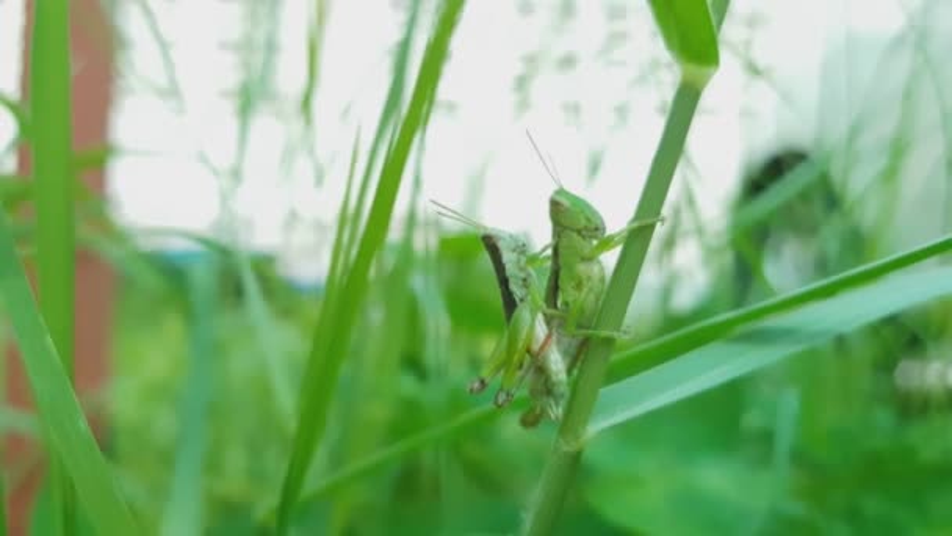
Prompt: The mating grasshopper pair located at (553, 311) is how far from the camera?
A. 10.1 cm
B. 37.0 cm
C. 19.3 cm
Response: C

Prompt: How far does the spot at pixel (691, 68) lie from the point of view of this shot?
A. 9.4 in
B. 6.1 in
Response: B

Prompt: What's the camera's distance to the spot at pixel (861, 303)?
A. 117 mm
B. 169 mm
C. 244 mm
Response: B

